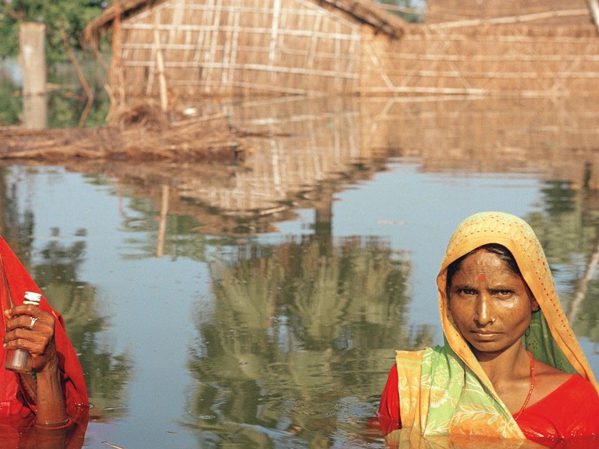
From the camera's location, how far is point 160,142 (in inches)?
444

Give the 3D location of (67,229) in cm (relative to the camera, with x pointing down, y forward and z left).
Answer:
(4, 746, 167)

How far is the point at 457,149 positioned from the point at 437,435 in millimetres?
10399

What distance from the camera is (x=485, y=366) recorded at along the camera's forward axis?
3309 millimetres

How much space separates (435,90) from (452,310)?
2316 centimetres

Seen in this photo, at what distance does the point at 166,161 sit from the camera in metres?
11.4

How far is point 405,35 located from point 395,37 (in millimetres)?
287

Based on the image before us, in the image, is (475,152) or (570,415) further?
(475,152)

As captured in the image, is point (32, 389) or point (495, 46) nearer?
point (32, 389)

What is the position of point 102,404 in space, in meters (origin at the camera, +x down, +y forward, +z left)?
(0.68, 3.88, 0.74)

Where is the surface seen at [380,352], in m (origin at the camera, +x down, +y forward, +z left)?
(0.57, 4.68, -0.36)

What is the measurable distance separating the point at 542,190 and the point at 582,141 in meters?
5.35

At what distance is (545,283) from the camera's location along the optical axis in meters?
3.10

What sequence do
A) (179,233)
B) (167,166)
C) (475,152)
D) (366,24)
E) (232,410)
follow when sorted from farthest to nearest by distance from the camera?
1. (366,24)
2. (475,152)
3. (167,166)
4. (179,233)
5. (232,410)

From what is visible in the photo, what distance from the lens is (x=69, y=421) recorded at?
11.5 feet

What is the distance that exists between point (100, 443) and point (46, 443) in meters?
0.19

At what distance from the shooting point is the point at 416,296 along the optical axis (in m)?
5.69

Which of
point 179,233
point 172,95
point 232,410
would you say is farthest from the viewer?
point 172,95

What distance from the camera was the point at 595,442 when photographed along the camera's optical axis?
3397mm

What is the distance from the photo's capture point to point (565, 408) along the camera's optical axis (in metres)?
3.31

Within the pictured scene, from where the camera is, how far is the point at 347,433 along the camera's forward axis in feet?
12.0

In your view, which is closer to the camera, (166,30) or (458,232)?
(458,232)

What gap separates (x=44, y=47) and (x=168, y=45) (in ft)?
9.64
